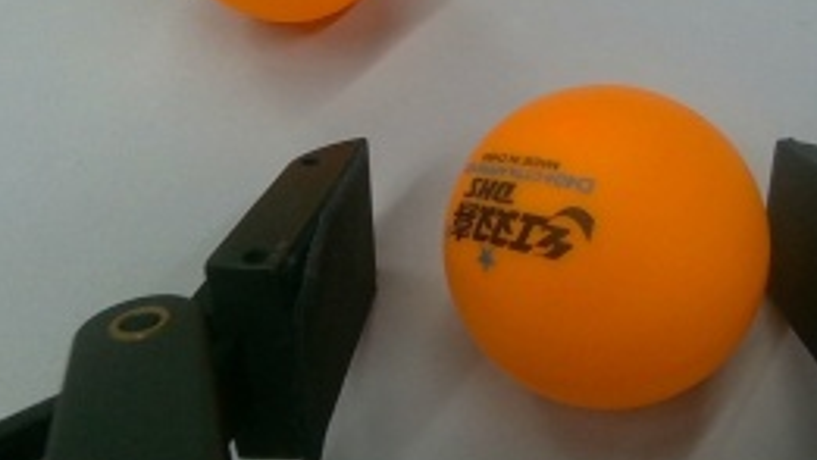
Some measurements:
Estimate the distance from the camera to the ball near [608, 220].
about 6.3 centimeters
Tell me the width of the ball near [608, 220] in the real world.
about 3.3 centimeters
